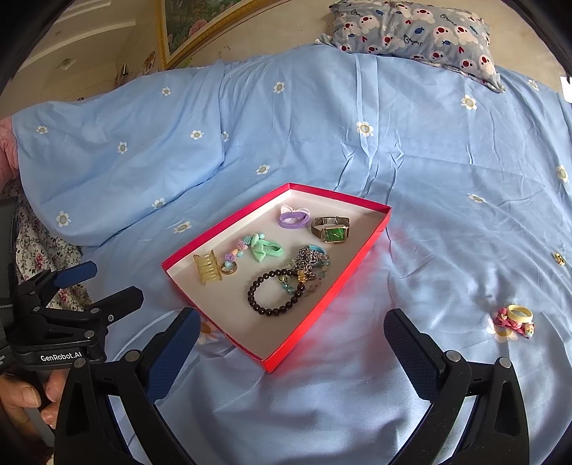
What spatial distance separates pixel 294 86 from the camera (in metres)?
0.55

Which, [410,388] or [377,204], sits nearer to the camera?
[410,388]

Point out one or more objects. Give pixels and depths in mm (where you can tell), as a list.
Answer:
- green bow tie (264,248)
- purple hair tie (293,219)
- green-faced watch (330,230): 294 mm
- shallow red tray (353,258)
- dark bead bracelet (275,294)
- patterned pillow (418,30)

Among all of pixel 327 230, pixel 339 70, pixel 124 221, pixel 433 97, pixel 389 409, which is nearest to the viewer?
pixel 389 409

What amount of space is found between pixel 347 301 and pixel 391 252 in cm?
10.7

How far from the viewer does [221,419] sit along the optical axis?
0.12m

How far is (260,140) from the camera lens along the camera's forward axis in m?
0.68

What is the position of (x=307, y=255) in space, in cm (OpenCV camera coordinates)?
(2.1, 1.2, 26.8)

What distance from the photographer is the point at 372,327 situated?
7.26 inches

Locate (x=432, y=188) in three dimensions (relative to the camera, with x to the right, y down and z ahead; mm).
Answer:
(299, -121, 382)

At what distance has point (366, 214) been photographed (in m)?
0.34

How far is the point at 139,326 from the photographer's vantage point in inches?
7.12

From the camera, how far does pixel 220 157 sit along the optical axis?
0.76 metres

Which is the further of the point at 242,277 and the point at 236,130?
the point at 236,130

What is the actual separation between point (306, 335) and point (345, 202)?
0.25 meters

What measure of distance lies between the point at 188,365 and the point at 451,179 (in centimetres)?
57.3

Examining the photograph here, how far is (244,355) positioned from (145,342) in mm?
99

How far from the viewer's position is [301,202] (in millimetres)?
406
